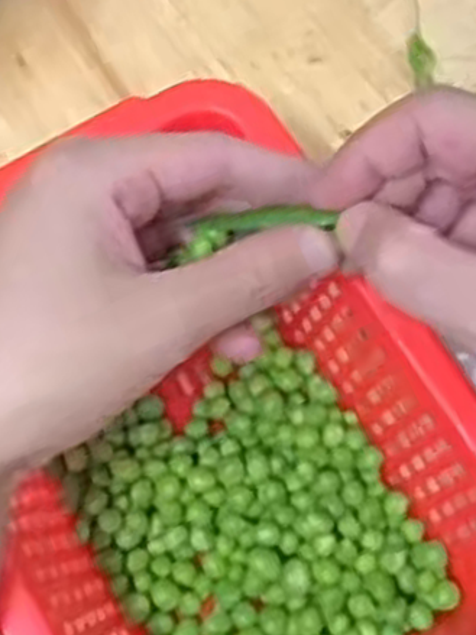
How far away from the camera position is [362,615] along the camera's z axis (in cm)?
38.6

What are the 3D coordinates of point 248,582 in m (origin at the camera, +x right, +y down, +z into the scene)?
(0.004, 0.093, 0.395)

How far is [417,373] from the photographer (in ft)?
1.165

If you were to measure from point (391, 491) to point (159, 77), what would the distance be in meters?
0.198

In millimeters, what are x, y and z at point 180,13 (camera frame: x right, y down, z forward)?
(-26, -137, 465)

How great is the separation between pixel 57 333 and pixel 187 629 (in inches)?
5.95

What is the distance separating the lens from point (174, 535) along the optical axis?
397mm

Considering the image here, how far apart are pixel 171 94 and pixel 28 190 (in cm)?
9.7

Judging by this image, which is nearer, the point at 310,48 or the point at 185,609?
the point at 185,609

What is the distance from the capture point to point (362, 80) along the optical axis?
456mm

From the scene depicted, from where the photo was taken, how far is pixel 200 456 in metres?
0.403

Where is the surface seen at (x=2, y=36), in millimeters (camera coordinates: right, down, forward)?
(-105, -125, 463)

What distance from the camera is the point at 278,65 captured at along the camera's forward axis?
460 mm

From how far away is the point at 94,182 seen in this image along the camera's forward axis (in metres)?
0.299

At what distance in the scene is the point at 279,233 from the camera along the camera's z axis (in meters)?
0.321

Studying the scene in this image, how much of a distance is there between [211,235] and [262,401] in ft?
0.282

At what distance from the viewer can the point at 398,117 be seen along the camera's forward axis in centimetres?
30.3

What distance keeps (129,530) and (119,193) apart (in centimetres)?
14.3

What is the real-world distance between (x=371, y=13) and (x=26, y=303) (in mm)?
251
